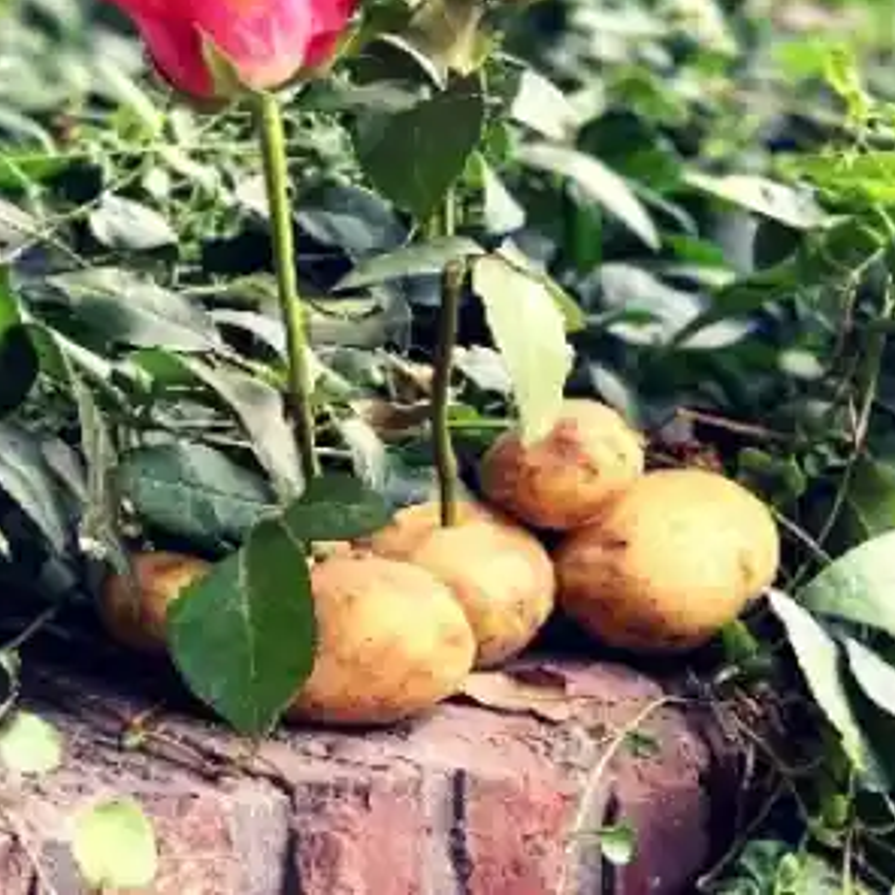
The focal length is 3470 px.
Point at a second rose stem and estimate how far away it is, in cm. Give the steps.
Location: (288, 279)
Edge pixels: (267, 95), (309, 476)
Apparent size = sqrt((309 - 267)^2 + (476 - 95)^2) = 383 px
Physical size: about 10.1 cm
Distance = focal length * physical size / apparent size = 3470 * 10.1 / 383 = 91.5 cm
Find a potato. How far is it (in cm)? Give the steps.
Location: (669, 563)
Edge pixels: (563, 609), (772, 518)
Apparent size = sqrt((772 - 563)^2 + (609 - 518)^2) = 228 px
Physical size: about 6.4 cm
Distance = focal length * physical size / apparent size = 3470 * 6.4 / 228 = 97.4 cm
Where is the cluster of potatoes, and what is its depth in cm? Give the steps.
Location: (506, 569)
Edge pixels: (113, 636), (766, 515)
Apparent size = sqrt((766 - 113)^2 + (636 - 515)^2) = 664 px
Physical size: about 18.7 cm
Distance = focal length * physical size / apparent size = 3470 * 18.7 / 664 = 97.7 cm
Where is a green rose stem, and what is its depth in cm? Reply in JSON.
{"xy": [461, 55], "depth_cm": 92.9}
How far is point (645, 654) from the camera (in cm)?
100.1
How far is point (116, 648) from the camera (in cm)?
97.1
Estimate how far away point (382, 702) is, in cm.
92.8
